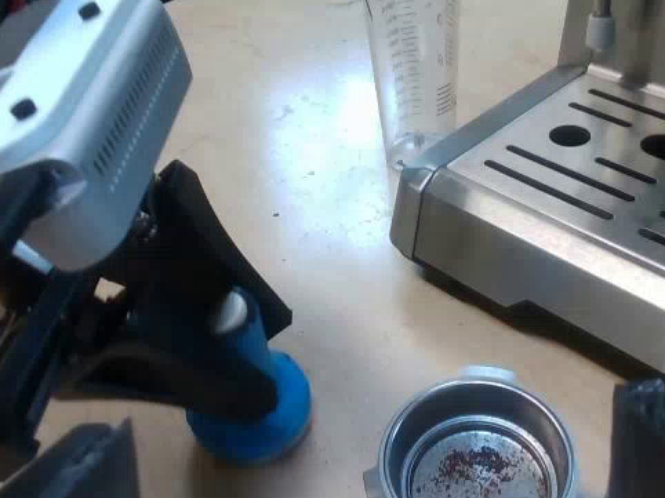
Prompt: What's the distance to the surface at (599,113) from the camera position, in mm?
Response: about 399 mm

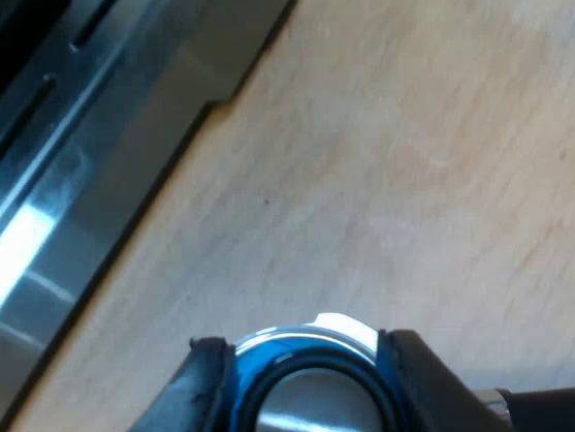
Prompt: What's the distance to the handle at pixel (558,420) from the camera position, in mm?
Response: about 171 mm

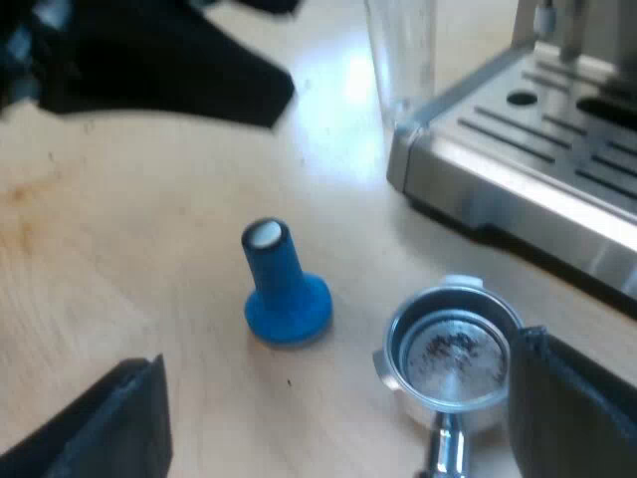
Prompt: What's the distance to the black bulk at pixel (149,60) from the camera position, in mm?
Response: about 186 mm

